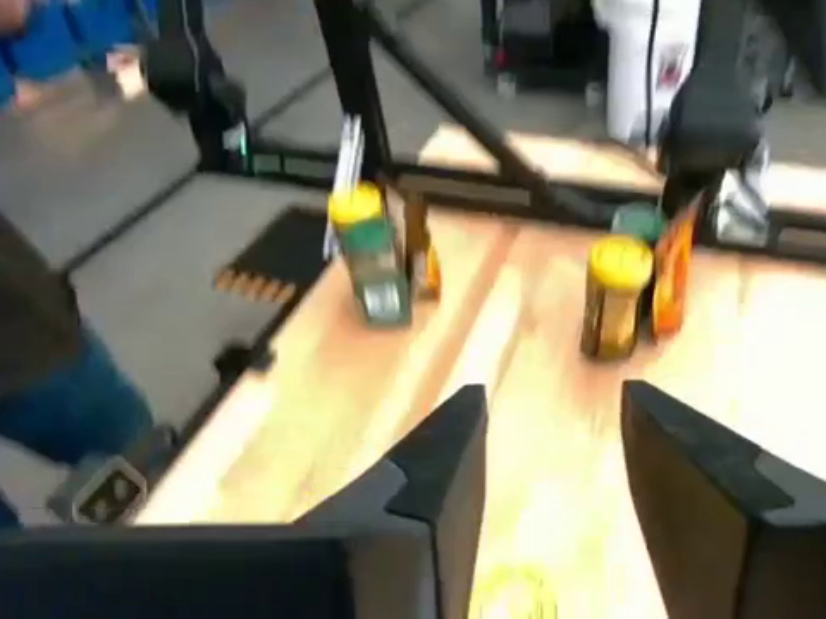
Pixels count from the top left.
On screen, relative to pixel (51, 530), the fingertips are higher.
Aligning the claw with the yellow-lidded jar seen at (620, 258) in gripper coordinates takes 8.6 centimetres right and 5.5 centimetres down.
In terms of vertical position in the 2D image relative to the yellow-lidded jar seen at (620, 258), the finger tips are further down.
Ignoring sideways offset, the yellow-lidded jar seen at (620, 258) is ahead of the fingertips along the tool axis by 31.9 centimetres.
